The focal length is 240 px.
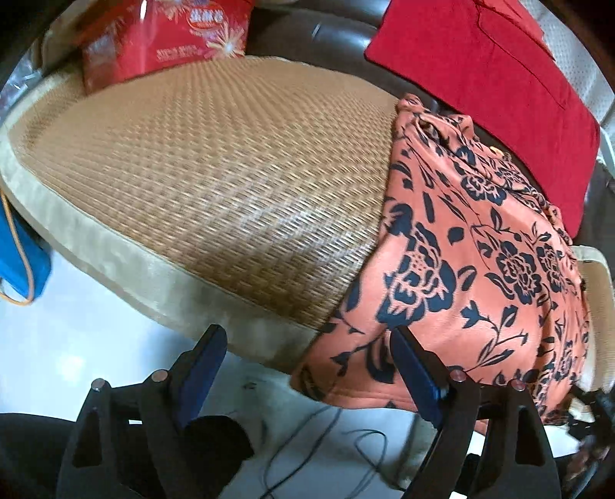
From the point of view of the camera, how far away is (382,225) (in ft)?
0.489

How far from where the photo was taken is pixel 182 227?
119mm

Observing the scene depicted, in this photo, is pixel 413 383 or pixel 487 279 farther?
pixel 487 279

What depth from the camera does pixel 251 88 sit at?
0.739 ft

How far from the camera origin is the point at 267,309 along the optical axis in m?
0.121

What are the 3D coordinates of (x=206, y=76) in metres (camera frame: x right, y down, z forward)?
(-0.144, -0.268, 0.234)

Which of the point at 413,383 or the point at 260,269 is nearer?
the point at 413,383

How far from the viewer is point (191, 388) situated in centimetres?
7.1

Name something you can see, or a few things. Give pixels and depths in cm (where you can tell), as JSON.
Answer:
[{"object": "red box", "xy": [169, 35]}, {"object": "blue bag", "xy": [18, 257]}, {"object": "red cloth", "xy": [488, 72]}, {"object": "woven straw mat", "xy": [214, 169], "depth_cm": 13.9}]

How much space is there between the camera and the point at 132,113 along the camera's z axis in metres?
0.158

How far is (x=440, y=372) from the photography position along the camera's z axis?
0.074 m

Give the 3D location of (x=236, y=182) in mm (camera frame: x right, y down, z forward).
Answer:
(-45, -52, 139)

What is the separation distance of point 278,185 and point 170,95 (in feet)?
0.681

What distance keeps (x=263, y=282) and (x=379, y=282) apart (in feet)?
0.212

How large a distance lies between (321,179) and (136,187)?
0.420 feet

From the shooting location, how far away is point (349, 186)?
0.527 feet

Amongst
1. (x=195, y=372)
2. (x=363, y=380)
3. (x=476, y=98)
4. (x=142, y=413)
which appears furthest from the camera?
(x=476, y=98)

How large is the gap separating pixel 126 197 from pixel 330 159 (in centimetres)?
15.2
